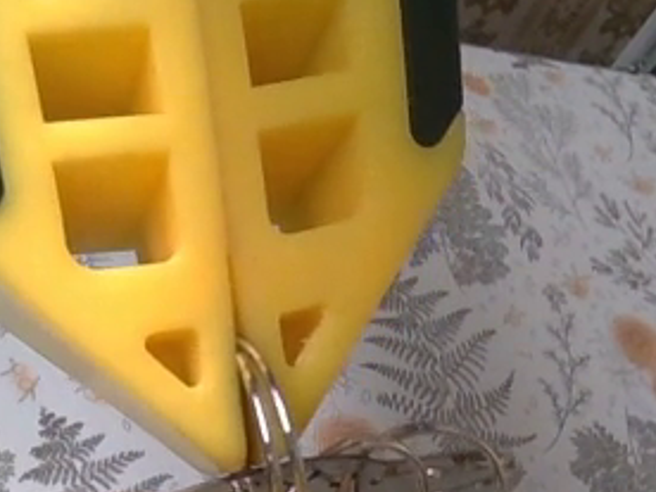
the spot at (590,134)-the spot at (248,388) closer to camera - The spot at (248,388)
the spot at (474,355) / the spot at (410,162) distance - 19.1 inches
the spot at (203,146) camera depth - 3.3 inches
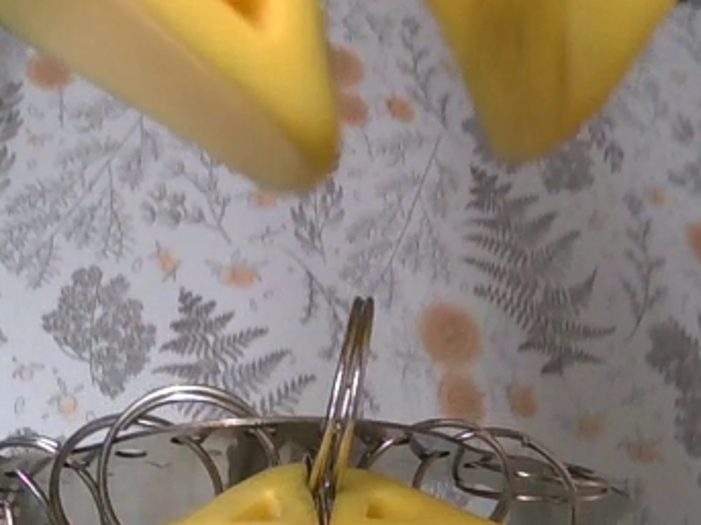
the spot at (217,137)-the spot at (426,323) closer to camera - The spot at (217,137)
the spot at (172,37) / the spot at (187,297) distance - 16.0 inches
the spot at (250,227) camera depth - 19.1 inches
